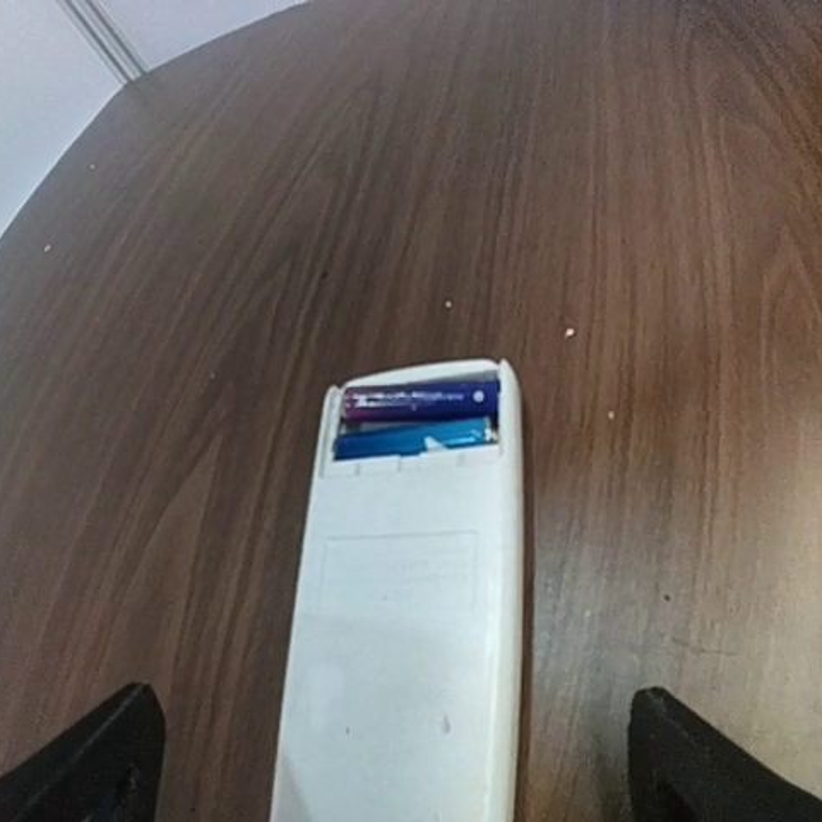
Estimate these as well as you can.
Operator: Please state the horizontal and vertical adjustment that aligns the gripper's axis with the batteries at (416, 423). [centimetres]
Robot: 0.6 cm right, 2.7 cm up
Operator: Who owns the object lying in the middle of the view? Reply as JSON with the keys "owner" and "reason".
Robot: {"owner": null, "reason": "The photo does not show who owns it."}
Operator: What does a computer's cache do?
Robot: It keeps recently or frequently used data close at hand so it can be fetched more quickly.
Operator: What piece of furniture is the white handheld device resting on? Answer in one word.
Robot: Table
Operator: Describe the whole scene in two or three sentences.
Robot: A white remote control lies face down on a dark brown wood-grain table, with its battery compartment open and two batteries showing. A few small pale specks are scattered on the table, and a light-coloured surface is visible in the top left corner. Two dark gripper fingers reach in from the bottom corners.
